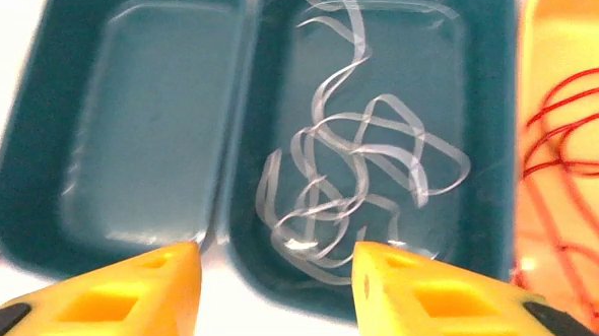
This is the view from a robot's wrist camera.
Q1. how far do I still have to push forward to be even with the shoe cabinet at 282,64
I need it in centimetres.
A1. Can't see any shoe cabinet.

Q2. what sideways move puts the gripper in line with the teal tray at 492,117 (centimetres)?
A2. Right 13.4 cm.

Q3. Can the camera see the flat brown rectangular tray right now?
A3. No.

